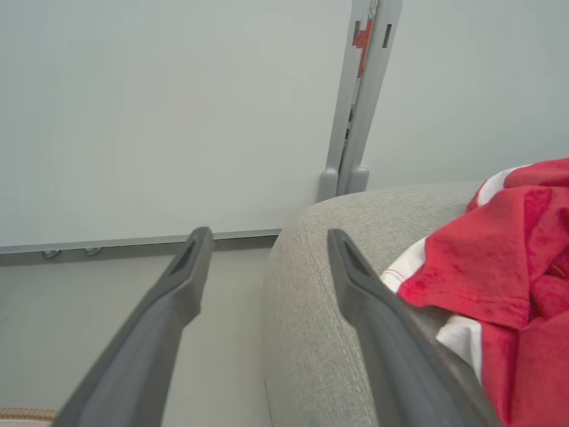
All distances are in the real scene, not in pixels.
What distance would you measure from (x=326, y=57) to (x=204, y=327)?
55.2 centimetres

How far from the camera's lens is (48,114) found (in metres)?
0.451

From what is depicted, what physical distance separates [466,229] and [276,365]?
0.691 ft

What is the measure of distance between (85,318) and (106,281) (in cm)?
9.8

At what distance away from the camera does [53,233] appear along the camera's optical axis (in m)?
0.588

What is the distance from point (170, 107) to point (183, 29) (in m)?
0.123

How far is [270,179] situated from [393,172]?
11.03 inches

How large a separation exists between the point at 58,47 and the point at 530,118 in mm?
910

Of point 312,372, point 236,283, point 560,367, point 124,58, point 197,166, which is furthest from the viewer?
point 236,283

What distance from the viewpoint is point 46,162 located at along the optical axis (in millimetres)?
497

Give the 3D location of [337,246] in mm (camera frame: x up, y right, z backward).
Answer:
(-11, 18, -102)

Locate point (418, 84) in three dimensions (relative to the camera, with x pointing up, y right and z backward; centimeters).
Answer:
(24.3, 25.2, -56.2)

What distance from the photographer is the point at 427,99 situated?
23.01 inches

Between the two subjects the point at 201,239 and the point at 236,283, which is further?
the point at 236,283

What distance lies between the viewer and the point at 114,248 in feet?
2.352

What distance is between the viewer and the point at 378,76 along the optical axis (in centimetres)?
54.1

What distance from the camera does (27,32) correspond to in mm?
379

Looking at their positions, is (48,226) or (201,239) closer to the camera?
(201,239)

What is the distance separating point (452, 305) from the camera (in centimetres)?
19.3

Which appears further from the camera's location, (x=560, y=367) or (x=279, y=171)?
(x=279, y=171)

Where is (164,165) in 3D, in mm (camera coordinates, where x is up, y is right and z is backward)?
(94, -235, -551)

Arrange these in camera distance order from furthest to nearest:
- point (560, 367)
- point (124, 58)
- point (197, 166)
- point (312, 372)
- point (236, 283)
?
1. point (236, 283)
2. point (197, 166)
3. point (124, 58)
4. point (312, 372)
5. point (560, 367)

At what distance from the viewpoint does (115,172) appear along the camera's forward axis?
0.537 meters
